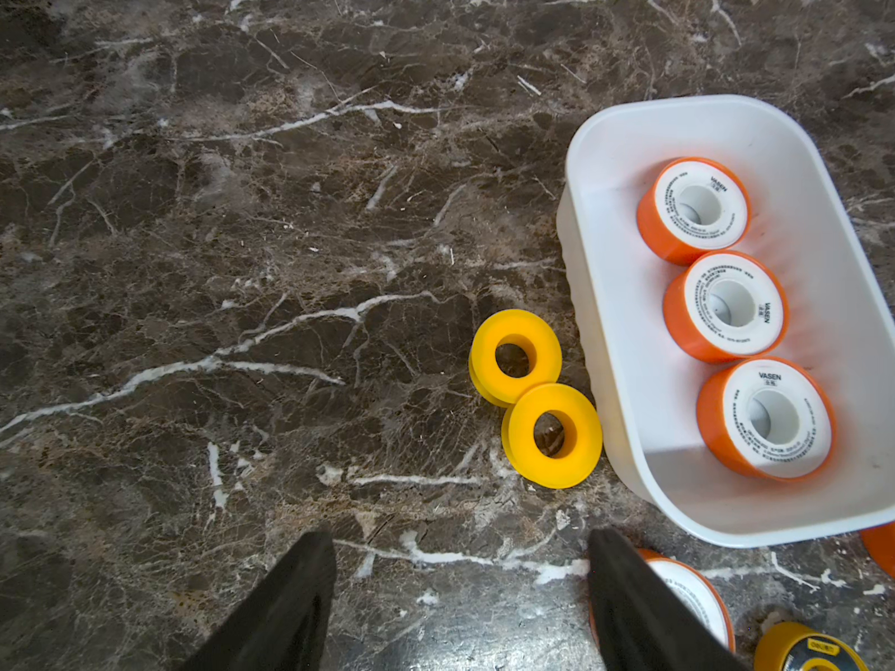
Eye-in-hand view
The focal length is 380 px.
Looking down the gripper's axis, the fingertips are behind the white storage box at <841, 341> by 141 mm.
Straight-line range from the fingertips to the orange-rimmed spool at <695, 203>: 292 mm.
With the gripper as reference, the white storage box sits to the right.
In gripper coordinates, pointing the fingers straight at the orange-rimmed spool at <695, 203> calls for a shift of 176 mm right and 43 mm up.
